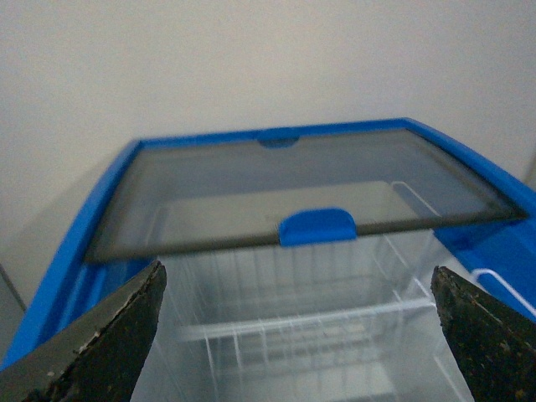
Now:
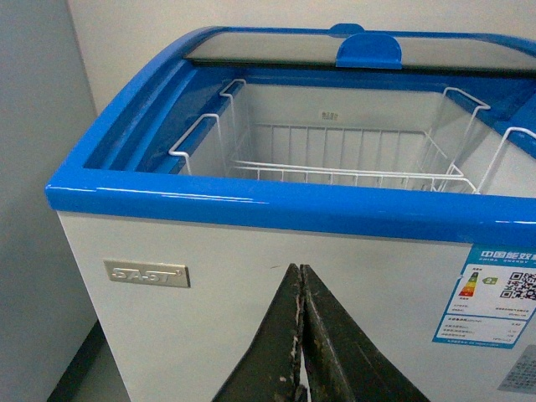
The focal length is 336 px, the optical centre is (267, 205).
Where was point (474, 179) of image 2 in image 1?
hidden
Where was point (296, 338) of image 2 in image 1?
on the gripper
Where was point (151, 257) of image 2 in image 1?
out of view
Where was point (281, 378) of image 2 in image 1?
on the gripper
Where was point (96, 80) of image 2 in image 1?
out of view
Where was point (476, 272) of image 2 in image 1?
out of view
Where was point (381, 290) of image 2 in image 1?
out of view
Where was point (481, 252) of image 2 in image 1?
out of view
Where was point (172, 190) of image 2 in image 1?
out of view
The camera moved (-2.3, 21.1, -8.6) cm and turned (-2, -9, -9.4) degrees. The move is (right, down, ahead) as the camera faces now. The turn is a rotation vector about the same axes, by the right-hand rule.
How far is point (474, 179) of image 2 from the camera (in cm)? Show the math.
Same point in image 1: hidden, so can't triangulate
Depth by eye ≈ 51.2 cm
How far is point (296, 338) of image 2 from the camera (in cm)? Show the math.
Same point in image 1: it moves with the camera, so can't triangulate
Depth by eye ≈ 6.9 cm
